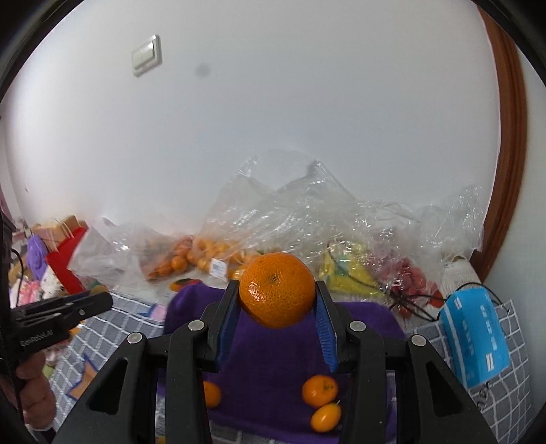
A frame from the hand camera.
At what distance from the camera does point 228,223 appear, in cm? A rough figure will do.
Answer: 40cm.
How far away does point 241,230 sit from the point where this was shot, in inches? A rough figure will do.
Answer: 16in.
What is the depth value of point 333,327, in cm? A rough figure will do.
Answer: 8cm.
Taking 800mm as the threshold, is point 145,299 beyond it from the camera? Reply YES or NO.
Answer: NO.
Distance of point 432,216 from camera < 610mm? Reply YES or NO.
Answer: YES.
